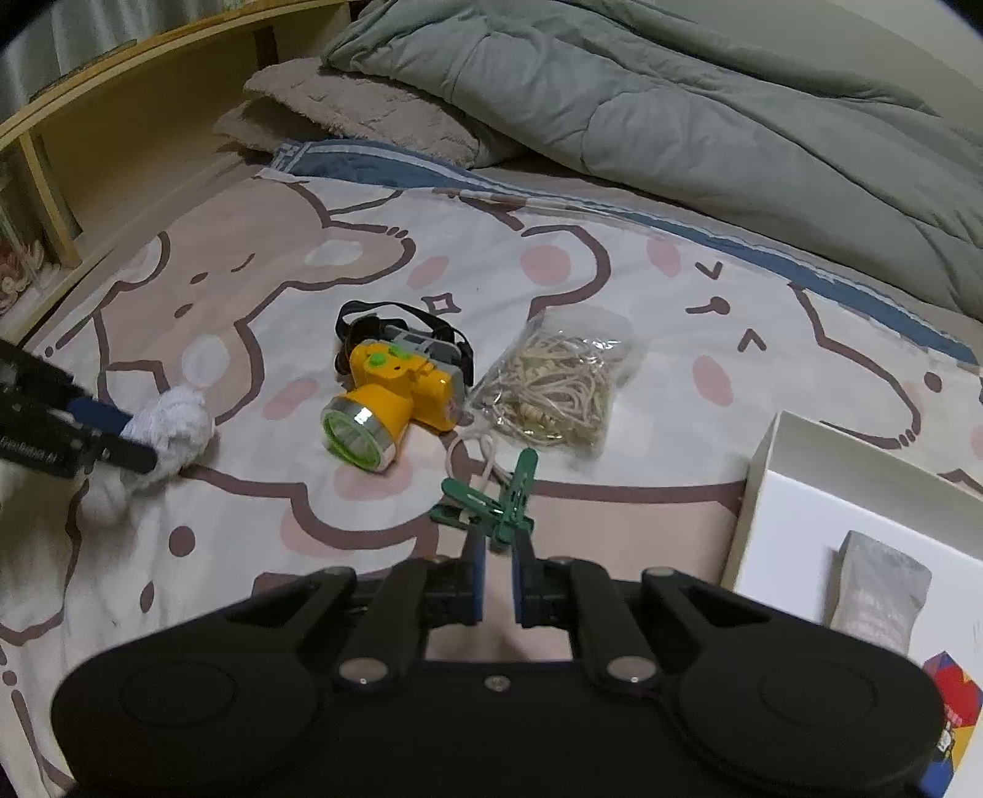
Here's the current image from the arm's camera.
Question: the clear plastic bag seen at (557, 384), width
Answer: 7.4 cm.

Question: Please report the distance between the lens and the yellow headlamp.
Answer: 25.6 cm.

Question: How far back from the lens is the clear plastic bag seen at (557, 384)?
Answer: 27.1 cm.

